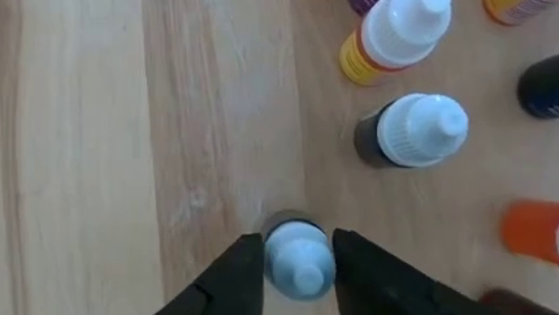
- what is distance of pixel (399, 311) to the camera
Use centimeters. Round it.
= 7
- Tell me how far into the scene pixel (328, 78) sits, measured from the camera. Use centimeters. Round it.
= 13
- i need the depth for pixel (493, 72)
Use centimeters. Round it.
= 14
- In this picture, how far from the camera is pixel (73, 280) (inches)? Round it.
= 5
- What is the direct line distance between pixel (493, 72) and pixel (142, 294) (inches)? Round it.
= 5
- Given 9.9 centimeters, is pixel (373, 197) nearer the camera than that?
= no
